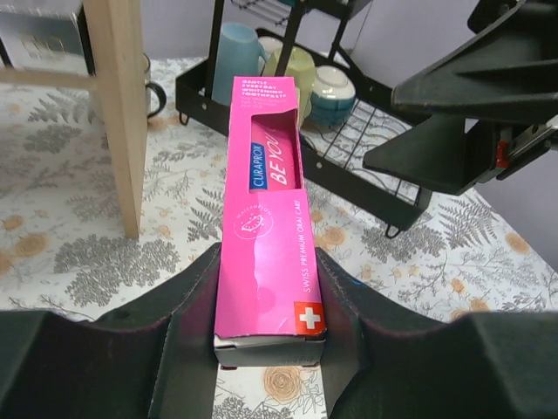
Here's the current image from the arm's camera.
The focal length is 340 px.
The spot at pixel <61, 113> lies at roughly 0.502 meters from the camera.
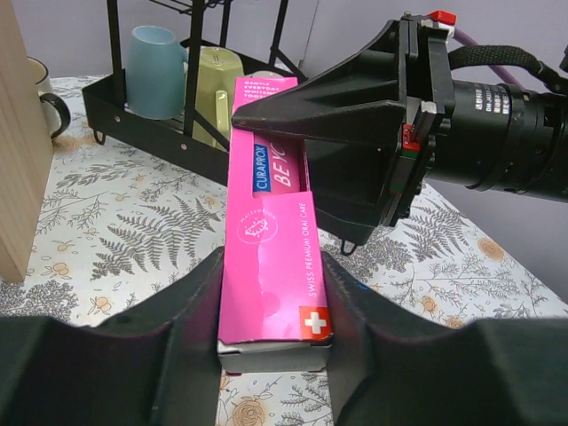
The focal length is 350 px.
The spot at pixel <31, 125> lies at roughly 0.363 meters from the camera.
